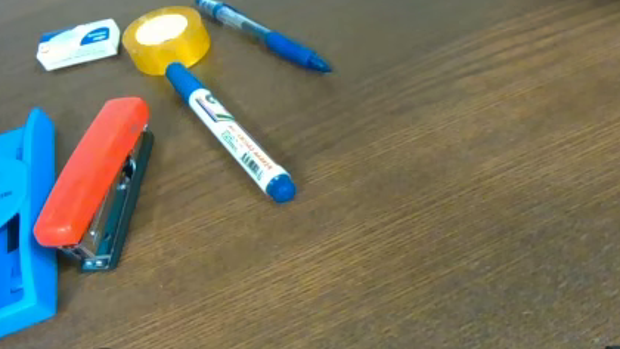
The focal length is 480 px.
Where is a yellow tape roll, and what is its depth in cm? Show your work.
Pixel: (166, 37)
Endpoints: (131, 55), (203, 24)
Apparent span = √((203 - 131)² + (55 - 24)²) = 78 px
Real span ≈ 5.2 cm
Distance from the camera = focal length · real span / apparent span = 480 · 5.2 / 78 = 32.0 cm
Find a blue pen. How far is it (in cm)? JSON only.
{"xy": [287, 48], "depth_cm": 31.7}
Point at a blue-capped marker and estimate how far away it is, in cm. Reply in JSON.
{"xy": [270, 178], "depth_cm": 24.9}
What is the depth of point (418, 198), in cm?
24.9
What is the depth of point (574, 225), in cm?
23.0
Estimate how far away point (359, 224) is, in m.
0.244
